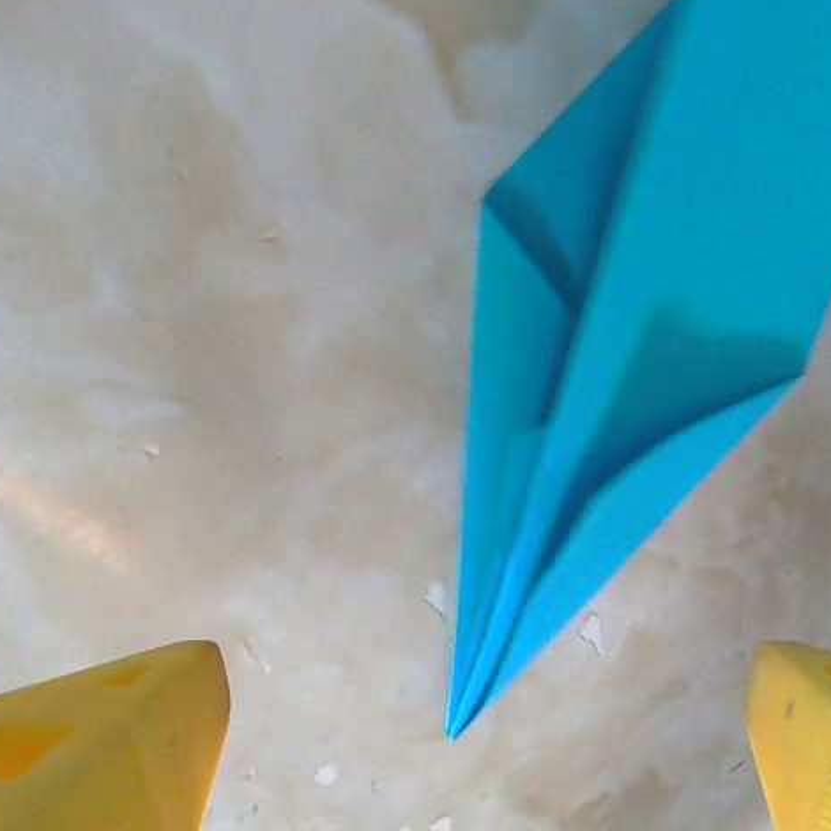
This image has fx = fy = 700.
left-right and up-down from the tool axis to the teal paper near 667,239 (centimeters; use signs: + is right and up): 3.8, 4.2
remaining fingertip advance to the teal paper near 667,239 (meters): 0.080
